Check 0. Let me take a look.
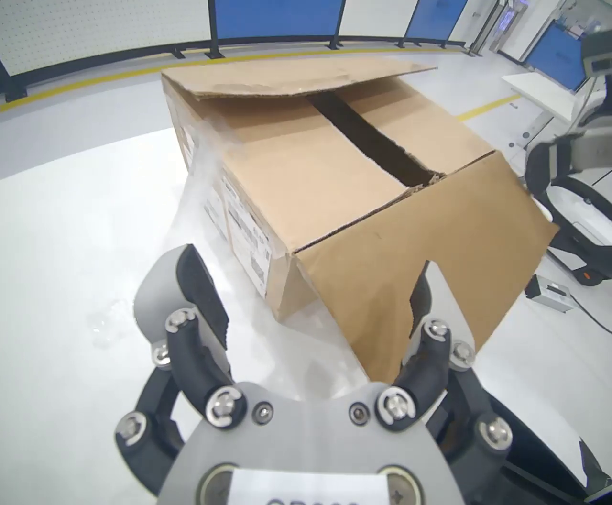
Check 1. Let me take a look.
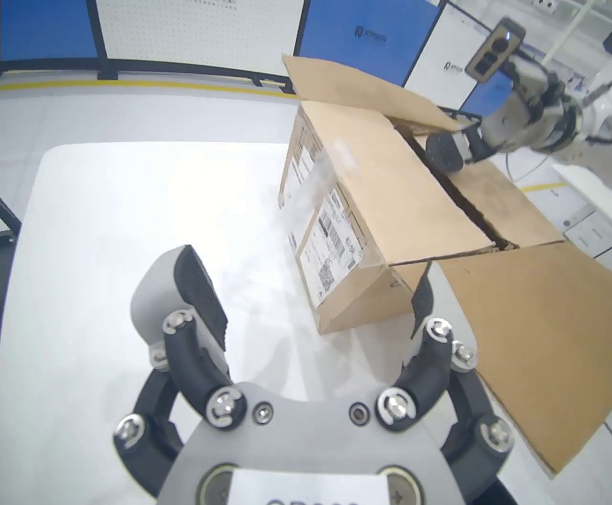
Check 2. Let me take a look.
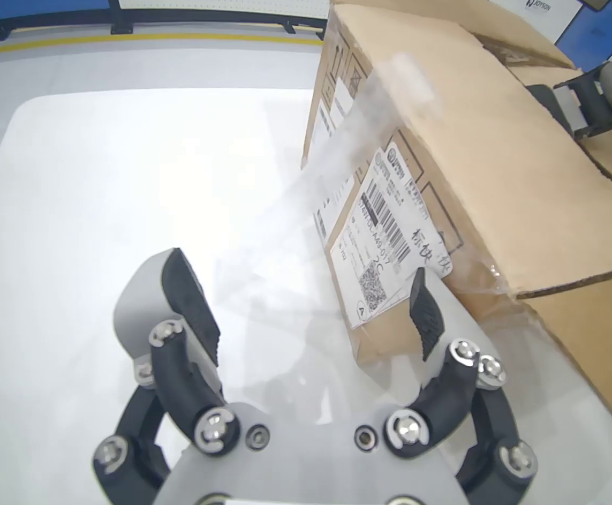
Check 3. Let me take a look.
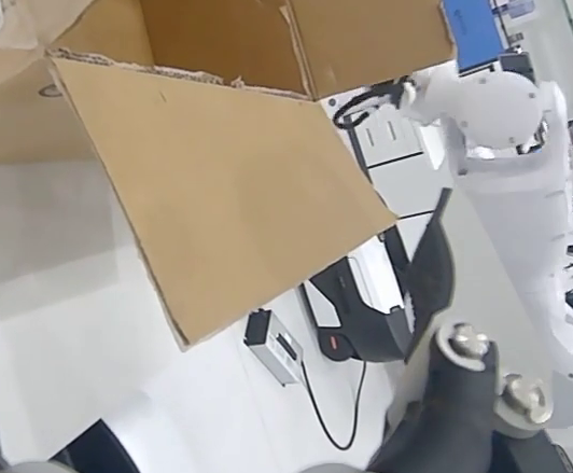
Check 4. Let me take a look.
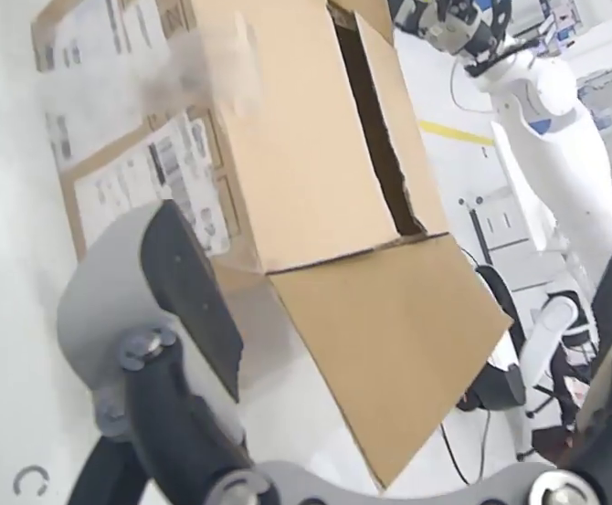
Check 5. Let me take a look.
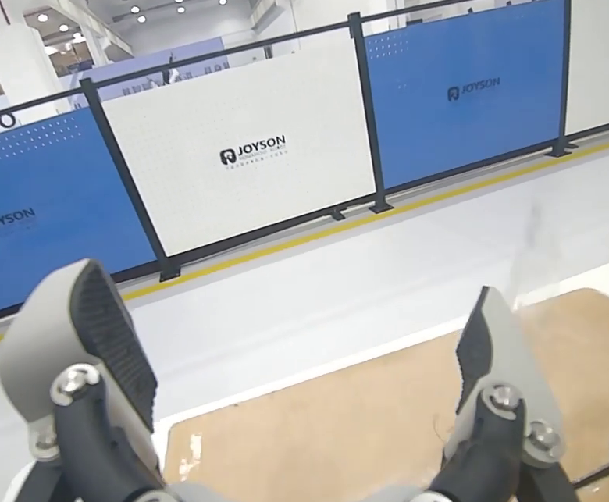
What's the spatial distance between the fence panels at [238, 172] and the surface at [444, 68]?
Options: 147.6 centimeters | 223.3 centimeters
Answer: 147.6 centimeters
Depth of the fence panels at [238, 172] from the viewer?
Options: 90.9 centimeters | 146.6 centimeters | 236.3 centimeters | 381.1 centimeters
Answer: 236.3 centimeters
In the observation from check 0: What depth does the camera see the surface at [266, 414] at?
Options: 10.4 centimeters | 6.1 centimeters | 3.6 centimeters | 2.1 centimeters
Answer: 6.1 centimeters
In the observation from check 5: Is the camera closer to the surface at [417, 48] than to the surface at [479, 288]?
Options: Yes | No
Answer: No
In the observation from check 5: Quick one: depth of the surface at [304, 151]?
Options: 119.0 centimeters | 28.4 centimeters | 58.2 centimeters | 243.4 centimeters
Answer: 243.4 centimeters
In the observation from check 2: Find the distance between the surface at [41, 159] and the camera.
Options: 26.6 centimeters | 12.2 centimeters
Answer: 26.6 centimeters
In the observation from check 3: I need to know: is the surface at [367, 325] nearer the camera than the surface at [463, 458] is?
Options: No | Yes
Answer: No
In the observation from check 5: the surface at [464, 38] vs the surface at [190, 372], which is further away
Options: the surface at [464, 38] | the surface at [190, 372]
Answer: the surface at [464, 38]
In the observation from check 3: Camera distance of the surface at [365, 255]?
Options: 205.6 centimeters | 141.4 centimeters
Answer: 205.6 centimeters
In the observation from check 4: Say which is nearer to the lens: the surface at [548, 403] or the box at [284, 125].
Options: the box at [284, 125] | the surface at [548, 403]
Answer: the box at [284, 125]
